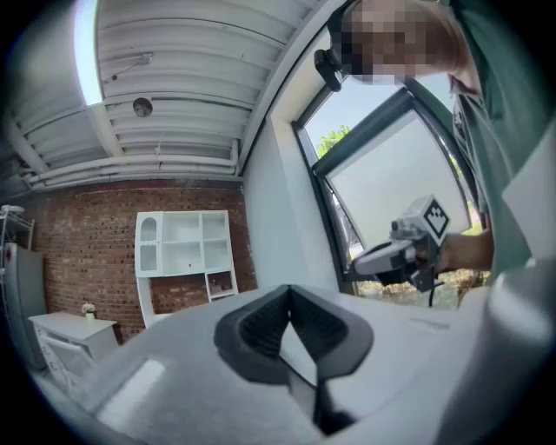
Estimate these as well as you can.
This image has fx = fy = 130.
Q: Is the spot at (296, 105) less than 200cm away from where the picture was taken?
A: yes
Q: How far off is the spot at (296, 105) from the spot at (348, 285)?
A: 161.2cm
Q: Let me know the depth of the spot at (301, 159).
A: 105.9cm
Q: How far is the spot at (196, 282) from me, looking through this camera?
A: 129.6cm
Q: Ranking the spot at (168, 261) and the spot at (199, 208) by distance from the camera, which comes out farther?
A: the spot at (199, 208)
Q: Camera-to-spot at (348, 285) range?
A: 81.2cm
